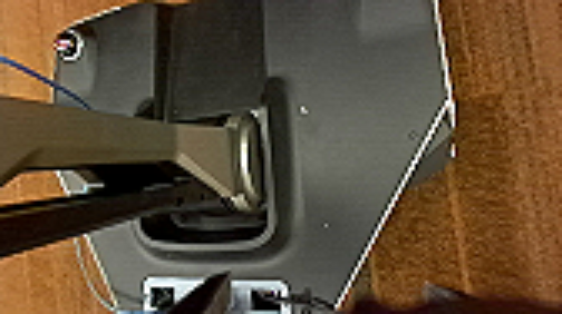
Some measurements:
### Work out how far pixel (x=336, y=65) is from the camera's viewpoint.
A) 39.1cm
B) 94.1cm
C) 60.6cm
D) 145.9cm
A

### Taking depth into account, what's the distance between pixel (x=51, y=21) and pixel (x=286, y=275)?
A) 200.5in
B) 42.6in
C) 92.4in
B

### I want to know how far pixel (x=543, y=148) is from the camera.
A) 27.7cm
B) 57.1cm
B

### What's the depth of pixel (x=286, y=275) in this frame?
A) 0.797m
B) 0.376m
B

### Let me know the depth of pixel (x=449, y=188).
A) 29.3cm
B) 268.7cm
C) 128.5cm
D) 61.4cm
D

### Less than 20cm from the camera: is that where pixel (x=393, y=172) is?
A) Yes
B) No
B

